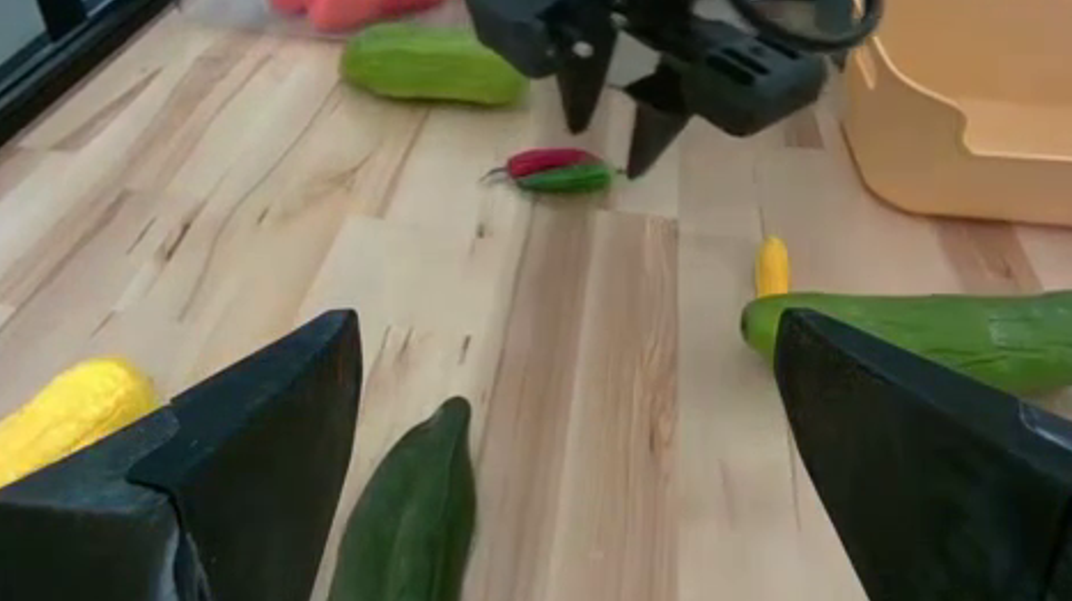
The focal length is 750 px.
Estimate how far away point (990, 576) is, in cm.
6.6
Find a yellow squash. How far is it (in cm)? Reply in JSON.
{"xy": [97, 397], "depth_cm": 26.6}
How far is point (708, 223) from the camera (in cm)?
39.6
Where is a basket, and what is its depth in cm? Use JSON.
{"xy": [1036, 95], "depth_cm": 47.0}
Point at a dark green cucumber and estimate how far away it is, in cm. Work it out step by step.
Location: (409, 528)
Edge pixels: (356, 503), (471, 525)
Span in the image = sqrt((471 - 356)**2 + (525 - 503)**2) = 117 px
Physical span ~ 4.1 cm
Distance from the camera = focal length * physical span / span in the image = 750 * 4.1 / 117 = 26.3 cm
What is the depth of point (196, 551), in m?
0.06
